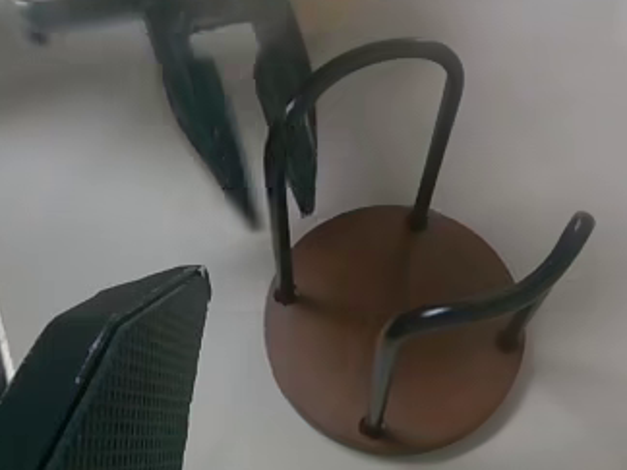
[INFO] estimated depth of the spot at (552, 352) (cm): 29.5
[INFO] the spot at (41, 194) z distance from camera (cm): 33.8
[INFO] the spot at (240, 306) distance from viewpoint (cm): 30.8
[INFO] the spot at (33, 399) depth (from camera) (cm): 7.0
